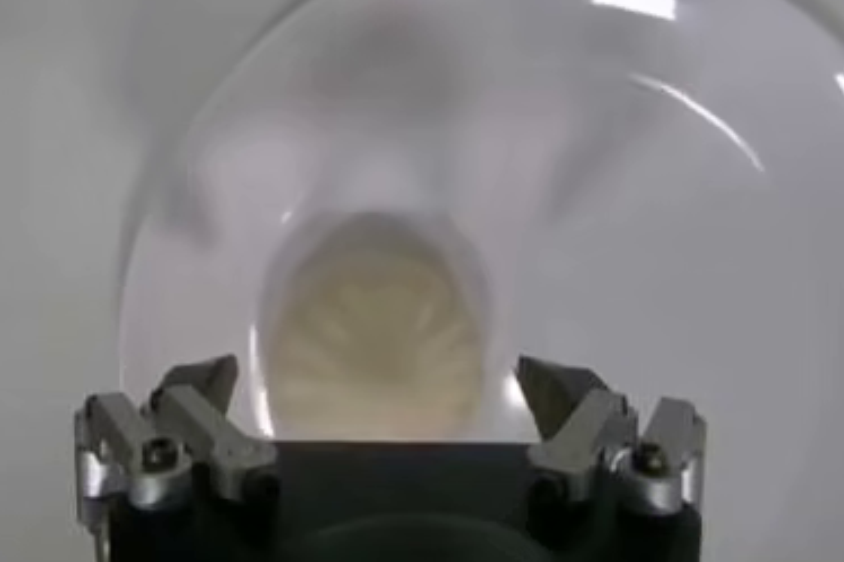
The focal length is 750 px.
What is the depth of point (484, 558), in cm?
12.5
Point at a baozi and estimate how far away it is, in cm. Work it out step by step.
Pixel: (377, 328)
Opposite edges: (267, 340), (479, 340)
Apparent size = 479 - 267 = 212 px
Actual size ~ 8.3 cm
Distance from the camera = focal length * actual size / apparent size = 750 * 8.3 / 212 = 29.4 cm
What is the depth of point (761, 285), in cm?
29.5
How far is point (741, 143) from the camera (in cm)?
29.3
